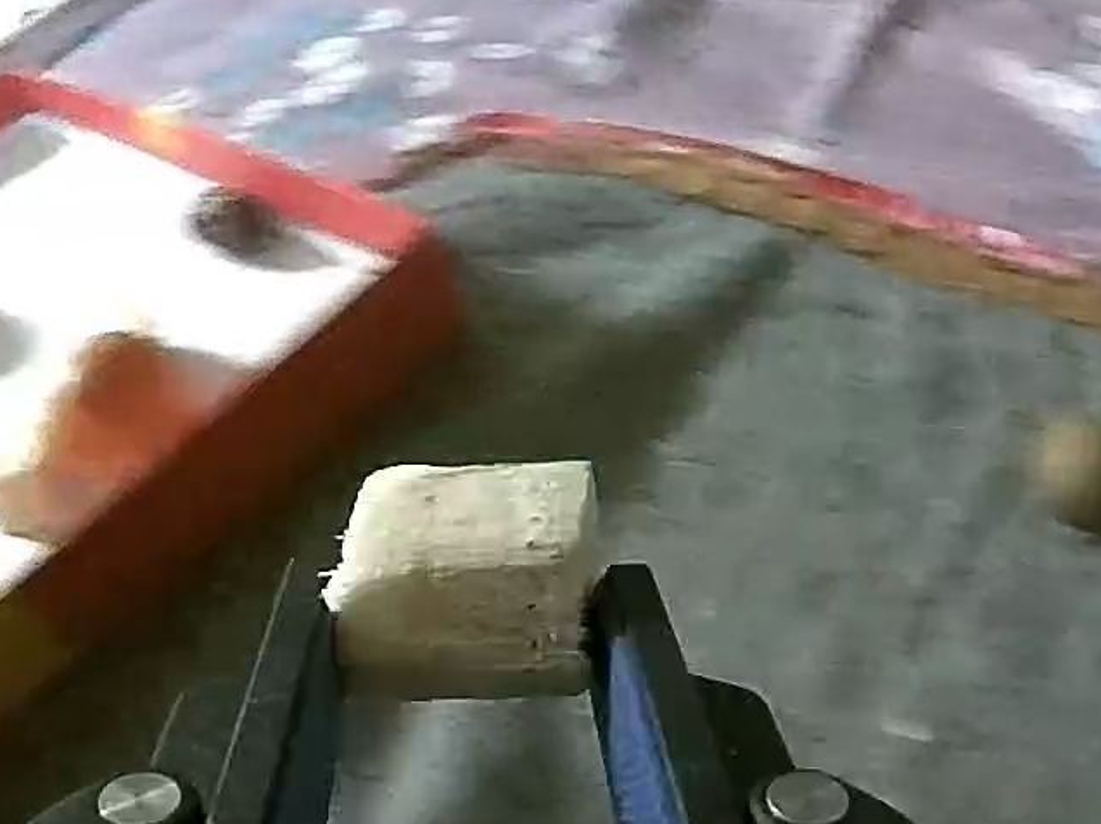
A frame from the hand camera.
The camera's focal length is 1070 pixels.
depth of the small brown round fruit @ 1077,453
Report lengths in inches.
Along the camera's viewing axis, the small brown round fruit @ 1077,453 is 6.8 inches out.

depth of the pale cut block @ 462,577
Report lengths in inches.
Along the camera's viewing axis, the pale cut block @ 462,577 is 4.3 inches out.

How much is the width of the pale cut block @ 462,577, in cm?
A gripper closing on the pale cut block @ 462,577 needs an opening of about 2.8 centimetres.

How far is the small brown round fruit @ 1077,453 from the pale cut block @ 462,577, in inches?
distance from the small brown round fruit @ 1077,453 to the pale cut block @ 462,577 is roughly 5.2 inches

